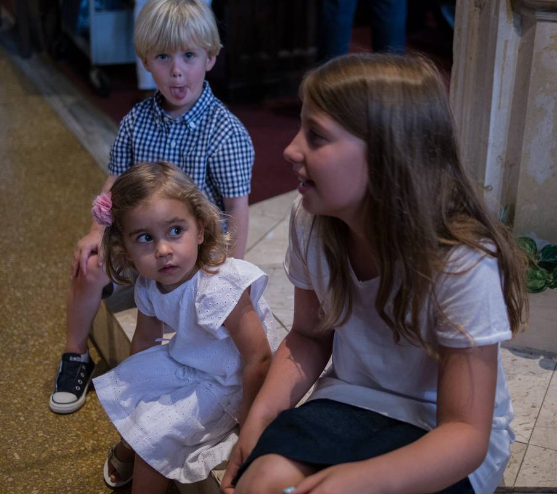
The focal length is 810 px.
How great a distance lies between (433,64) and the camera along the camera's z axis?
4.01 feet

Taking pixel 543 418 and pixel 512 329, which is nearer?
pixel 512 329

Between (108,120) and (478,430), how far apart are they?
3.20 metres

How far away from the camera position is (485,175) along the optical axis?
198 centimetres

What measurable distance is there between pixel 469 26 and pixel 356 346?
3.12 ft

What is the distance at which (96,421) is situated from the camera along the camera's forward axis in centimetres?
201

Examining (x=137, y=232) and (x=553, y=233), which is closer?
(x=137, y=232)

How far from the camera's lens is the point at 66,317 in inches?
83.8

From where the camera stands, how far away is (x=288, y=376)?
141 centimetres

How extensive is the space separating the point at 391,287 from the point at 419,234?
111 mm

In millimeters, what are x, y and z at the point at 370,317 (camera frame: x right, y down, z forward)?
(152, 117, 1333)

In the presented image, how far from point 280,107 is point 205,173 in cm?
219

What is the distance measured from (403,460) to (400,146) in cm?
44

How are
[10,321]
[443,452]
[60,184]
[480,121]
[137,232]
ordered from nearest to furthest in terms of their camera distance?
[443,452] → [137,232] → [480,121] → [10,321] → [60,184]

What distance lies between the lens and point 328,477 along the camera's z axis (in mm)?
1128

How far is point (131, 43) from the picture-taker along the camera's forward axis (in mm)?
4297

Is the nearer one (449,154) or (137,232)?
(449,154)

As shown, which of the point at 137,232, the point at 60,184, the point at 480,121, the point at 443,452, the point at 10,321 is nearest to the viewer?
the point at 443,452

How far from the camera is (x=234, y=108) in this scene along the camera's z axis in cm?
416

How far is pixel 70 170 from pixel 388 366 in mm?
2534

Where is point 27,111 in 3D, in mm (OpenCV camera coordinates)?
(-1327, -716, 4258)

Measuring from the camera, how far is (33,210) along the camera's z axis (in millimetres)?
3191

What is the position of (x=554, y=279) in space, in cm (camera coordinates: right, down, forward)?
(65, 8, 189)
